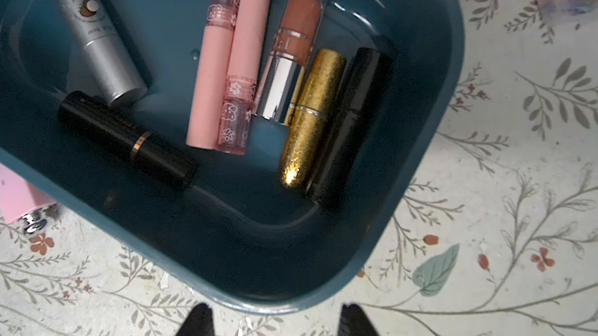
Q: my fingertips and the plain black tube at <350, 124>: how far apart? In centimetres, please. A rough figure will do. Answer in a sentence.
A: The straight-line distance between the gripper tips and the plain black tube at <350, 124> is 12 cm.
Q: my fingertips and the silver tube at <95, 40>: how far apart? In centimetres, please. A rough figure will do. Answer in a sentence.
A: The straight-line distance between the gripper tips and the silver tube at <95, 40> is 17 cm.
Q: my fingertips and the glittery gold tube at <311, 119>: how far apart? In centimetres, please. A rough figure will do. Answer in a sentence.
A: The straight-line distance between the gripper tips and the glittery gold tube at <311, 119> is 12 cm.
